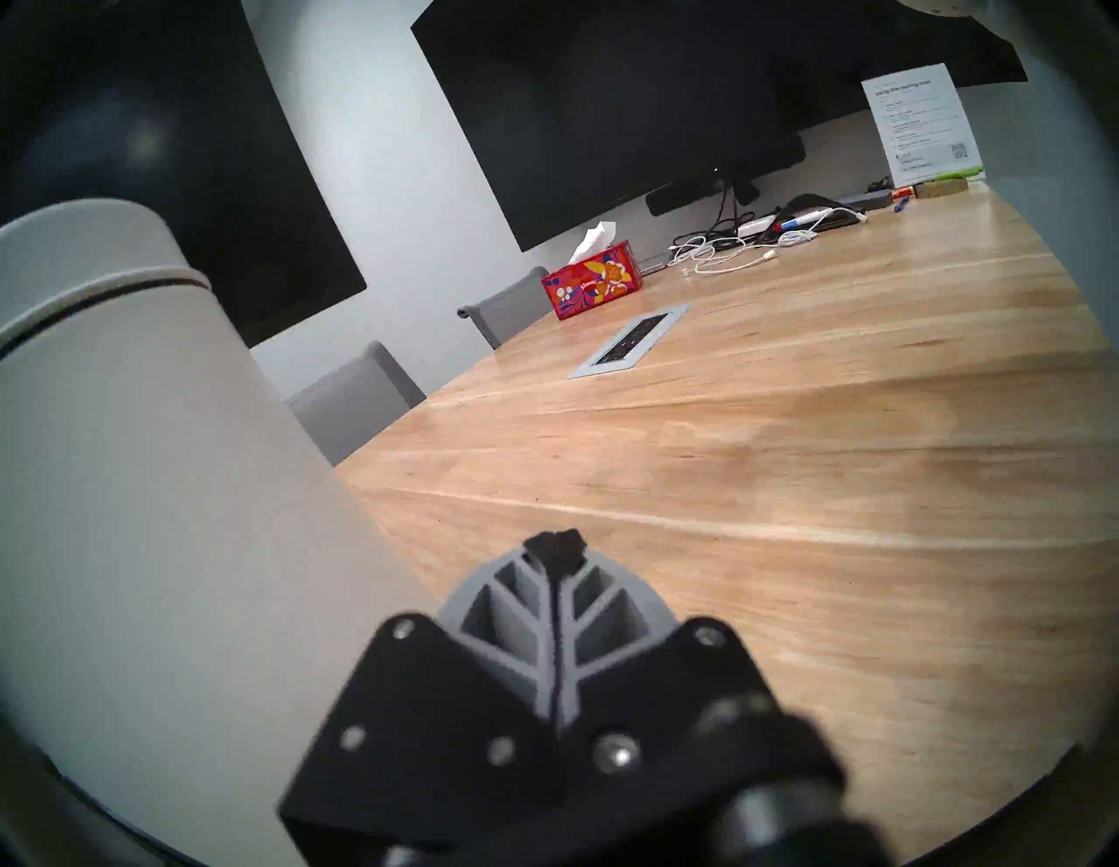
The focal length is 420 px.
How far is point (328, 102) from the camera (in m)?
1.903
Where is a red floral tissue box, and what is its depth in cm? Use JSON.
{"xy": [608, 275], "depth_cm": 104.6}
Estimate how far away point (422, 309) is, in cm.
247.1
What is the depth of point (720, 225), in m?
1.249
